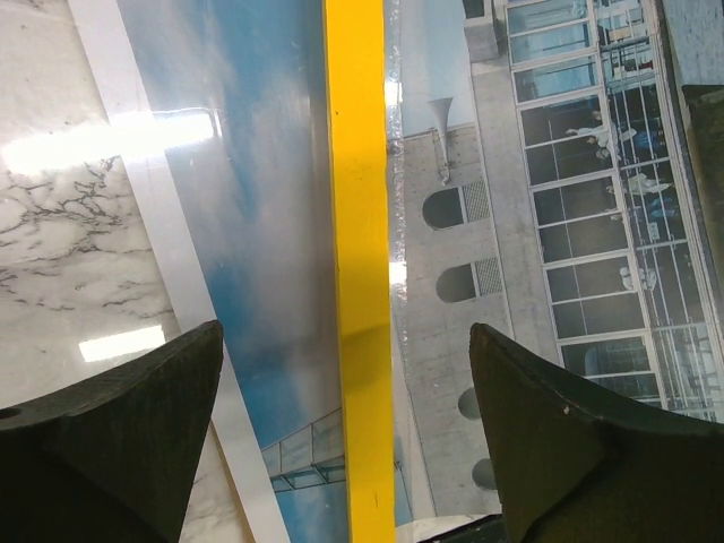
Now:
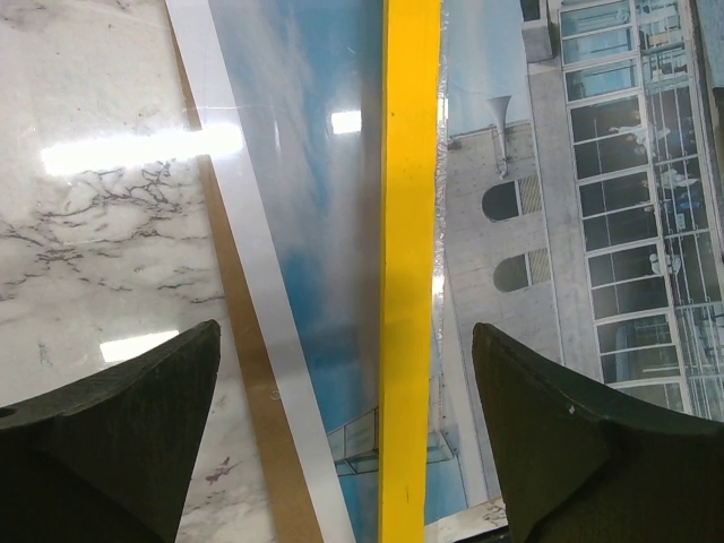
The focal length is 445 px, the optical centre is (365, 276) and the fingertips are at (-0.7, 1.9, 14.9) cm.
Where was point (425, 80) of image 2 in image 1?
[371, 75]
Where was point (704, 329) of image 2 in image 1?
[687, 355]
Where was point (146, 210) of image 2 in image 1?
[83, 225]
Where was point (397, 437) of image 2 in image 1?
[359, 444]
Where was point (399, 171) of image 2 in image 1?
[347, 172]
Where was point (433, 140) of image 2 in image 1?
[382, 139]
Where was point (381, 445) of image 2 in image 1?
[345, 451]
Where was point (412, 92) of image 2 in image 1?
[357, 88]
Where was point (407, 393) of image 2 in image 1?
[370, 397]
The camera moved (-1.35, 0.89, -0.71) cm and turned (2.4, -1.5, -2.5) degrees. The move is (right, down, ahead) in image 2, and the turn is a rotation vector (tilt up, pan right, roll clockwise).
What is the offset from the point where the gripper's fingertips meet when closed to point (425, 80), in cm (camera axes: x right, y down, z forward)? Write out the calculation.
Match in image 1: (371, 75)
Lens distortion: small
Without the rotation = (371, 75) rotated by (-2.4, 1.5, 2.5) degrees = (391, 98)
Shift in x = 391 - 425 = -34 px
Pixels from centre = 391 - 365 = 26 px
Depth = (focal length * move right - pixels from centre * move ahead) / shift = (445 * (-1.35) - 26 * (-0.71)) / (-34) = (-600.75 - (-18.46)) / (-34) = -582.29 / (-34) = 17.1 cm
Right of the camera = (x - centre x) * depth / focal length = (425 - 365) * 17.1 / 445 = 2.3 cm
Down from the camera = (y - centre y) * depth / focal length = (80 - 276) * 17.1 / 445 = -7.5 cm
From the fingertips = (right, down, depth) - fingertips = (2.3, -7.5, 17.1) - (-0.7, 1.9, 14.9) = (3.0, -9.4, 2.2) cm
Is that point where the fingertips would close? no
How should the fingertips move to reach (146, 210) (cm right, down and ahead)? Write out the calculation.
Match in image 1: (83, 225)
Lens distortion: small
Without the rotation = (83, 225) rotated by (-2.4, 1.5, 2.5) degrees = (102, 233)
Shift in x = 102 - 146 = -44 px
Pixels from centre = 102 - 365 = -263 px
Depth = (focal length * move right - pixels from centre * move ahead) / shift = (445 * (-1.35) - (-263) * (-0.71)) / (-44) = (-600.75 - 186.73) / (-44) = -787.48 / (-44) = 17.9 cm
Right of the camera = (x - centre x) * depth / focal length = (146 - 365) * 17.9 / 445 = -8.8 cm
Down from the camera = (y - centre y) * depth / focal length = (210 - 276) * 17.9 / 445 = -2.7 cm
From the fingertips = (right, down, depth) - fingertips = (-8.8, -2.7, 17.9) - (-0.7, 1.9, 14.9) = (-8.1, -4.6, 3.0) cm
Is that point where the fingertips would close? no
